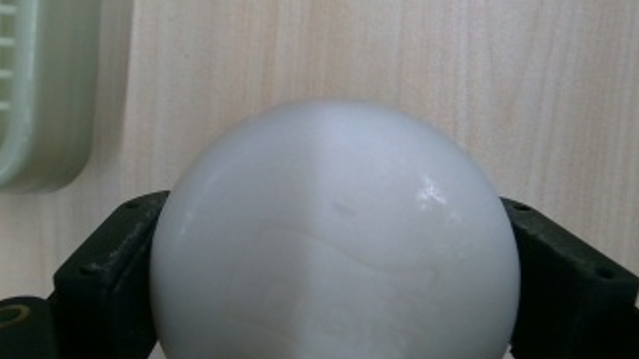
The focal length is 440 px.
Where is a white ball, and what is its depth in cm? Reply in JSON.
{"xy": [333, 281], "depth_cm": 6.7}
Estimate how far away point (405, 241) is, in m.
0.067
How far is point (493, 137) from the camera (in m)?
0.147
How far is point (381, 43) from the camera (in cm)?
14.6
